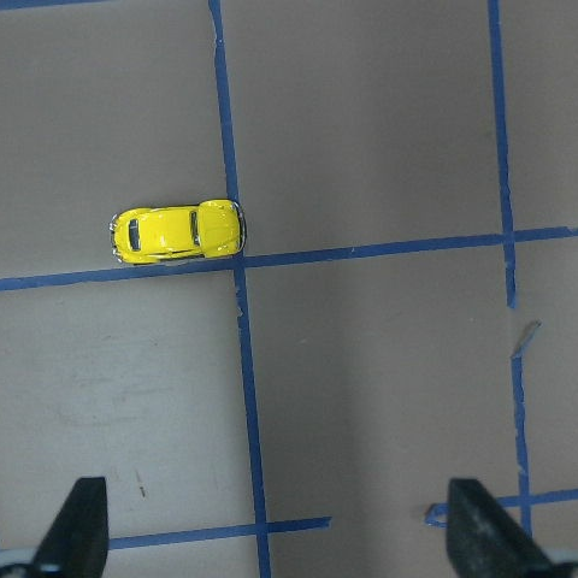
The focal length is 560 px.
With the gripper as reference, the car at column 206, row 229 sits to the left.
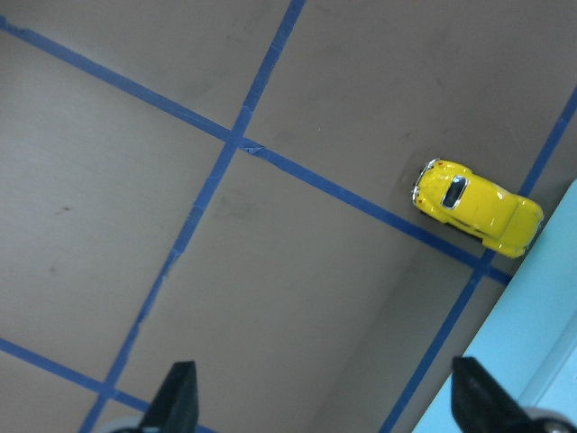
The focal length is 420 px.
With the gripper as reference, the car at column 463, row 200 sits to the right.
